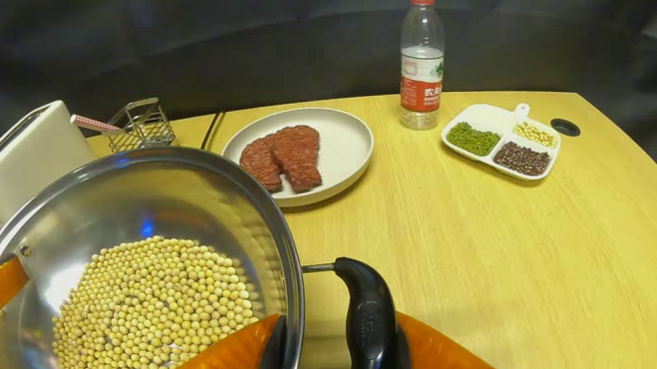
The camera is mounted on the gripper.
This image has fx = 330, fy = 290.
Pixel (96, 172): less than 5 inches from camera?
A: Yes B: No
B

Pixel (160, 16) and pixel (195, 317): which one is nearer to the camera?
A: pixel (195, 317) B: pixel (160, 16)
A

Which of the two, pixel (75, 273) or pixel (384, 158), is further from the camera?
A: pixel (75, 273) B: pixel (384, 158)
B

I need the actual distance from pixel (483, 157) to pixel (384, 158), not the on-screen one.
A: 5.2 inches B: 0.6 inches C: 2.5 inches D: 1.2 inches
A

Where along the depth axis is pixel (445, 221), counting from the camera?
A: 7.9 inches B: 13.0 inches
B

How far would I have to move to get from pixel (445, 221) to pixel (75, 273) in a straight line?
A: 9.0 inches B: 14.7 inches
B

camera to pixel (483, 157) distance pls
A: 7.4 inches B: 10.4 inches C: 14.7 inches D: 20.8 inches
C

